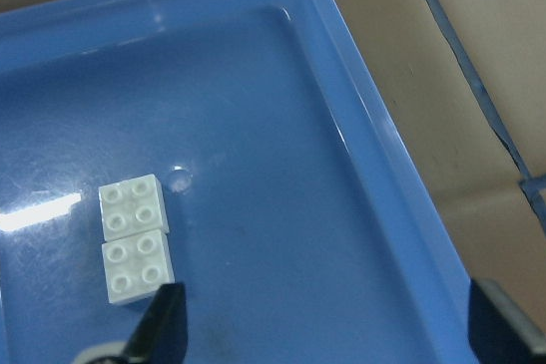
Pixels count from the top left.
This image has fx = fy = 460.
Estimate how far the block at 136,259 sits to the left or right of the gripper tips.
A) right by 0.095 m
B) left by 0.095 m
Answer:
B
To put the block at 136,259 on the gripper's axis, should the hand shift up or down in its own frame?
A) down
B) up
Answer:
A
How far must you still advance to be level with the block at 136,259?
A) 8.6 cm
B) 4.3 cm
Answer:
A
